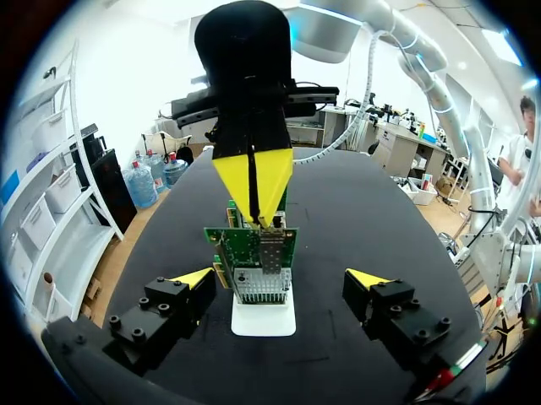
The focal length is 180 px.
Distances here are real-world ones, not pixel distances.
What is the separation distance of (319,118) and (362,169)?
238.9cm

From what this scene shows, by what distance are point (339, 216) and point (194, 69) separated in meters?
3.23

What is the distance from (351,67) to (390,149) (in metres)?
1.74

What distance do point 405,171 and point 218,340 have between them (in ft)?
7.64

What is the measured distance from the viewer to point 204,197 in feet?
1.31

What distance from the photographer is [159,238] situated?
28.6 cm

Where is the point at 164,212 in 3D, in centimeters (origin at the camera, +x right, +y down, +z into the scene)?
(-26.2, 1.3, 34.6)

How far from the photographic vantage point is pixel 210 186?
1.439 feet

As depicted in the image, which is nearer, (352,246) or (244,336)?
(244,336)

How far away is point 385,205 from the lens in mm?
406

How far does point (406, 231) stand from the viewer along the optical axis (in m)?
0.33

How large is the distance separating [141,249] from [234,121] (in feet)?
1.00

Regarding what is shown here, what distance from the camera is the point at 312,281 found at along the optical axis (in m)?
0.24

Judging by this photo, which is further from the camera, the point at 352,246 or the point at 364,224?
the point at 364,224

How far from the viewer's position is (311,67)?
2158 mm

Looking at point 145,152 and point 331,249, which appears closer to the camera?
point 331,249

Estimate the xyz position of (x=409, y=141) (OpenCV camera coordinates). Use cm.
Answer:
(147.2, -73.5, 150.8)

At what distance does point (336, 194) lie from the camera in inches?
16.99

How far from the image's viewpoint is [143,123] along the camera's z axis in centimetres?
169.5

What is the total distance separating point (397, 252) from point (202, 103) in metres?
0.38

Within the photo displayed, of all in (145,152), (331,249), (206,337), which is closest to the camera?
(206,337)

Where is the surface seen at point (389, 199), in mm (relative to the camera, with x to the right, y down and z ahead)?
(308, -19, 428)

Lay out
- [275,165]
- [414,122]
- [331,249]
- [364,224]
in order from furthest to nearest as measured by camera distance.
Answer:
1. [414,122]
2. [364,224]
3. [331,249]
4. [275,165]
